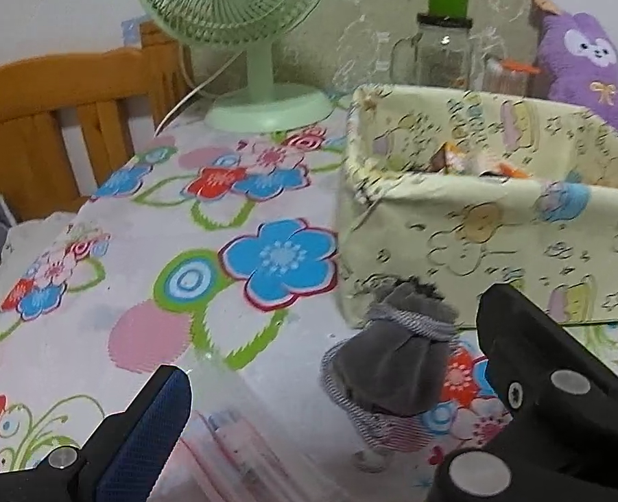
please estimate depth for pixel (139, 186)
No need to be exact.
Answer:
I'd say 40 centimetres.
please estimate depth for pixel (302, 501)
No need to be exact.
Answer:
I'd say 14 centimetres.
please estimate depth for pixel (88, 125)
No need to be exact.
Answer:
I'd say 68 centimetres.
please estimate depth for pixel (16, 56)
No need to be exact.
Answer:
I'd say 62 centimetres.
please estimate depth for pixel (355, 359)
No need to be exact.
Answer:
I'd say 17 centimetres.
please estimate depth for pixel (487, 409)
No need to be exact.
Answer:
I'd say 19 centimetres.
